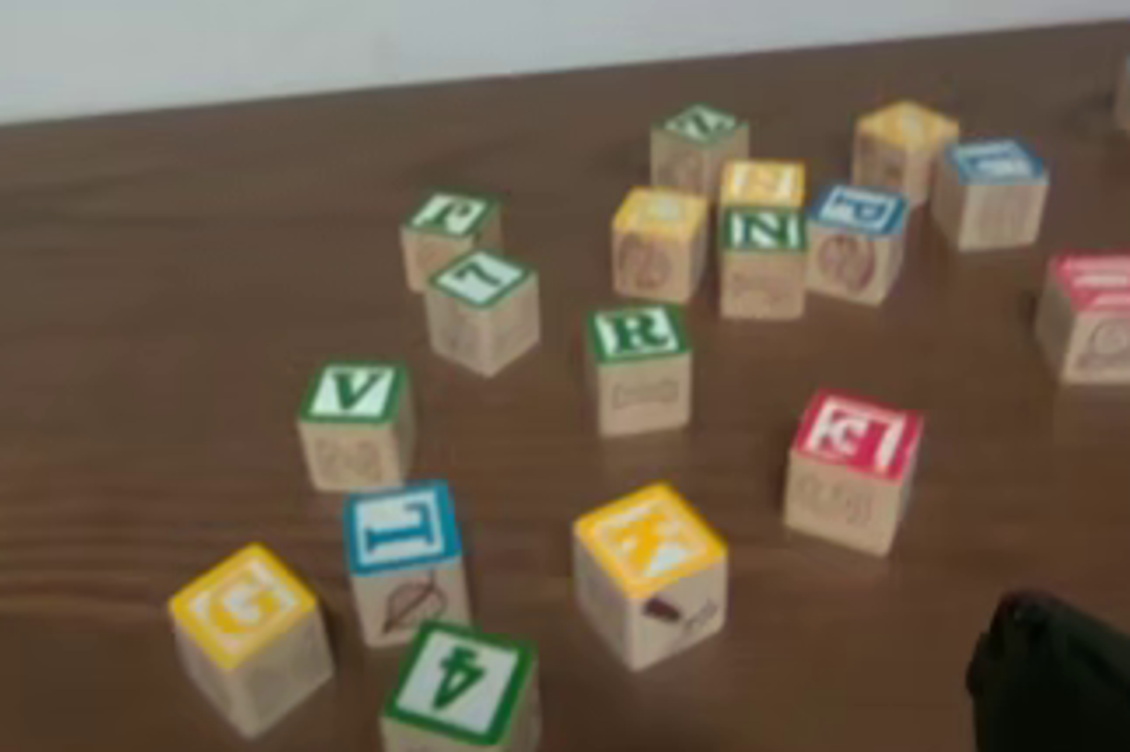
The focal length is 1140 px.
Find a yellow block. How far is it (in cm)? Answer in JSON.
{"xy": [246, 599], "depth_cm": 29.8}
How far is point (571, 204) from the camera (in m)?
0.496
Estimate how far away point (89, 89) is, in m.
0.631
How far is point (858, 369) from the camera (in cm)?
38.7
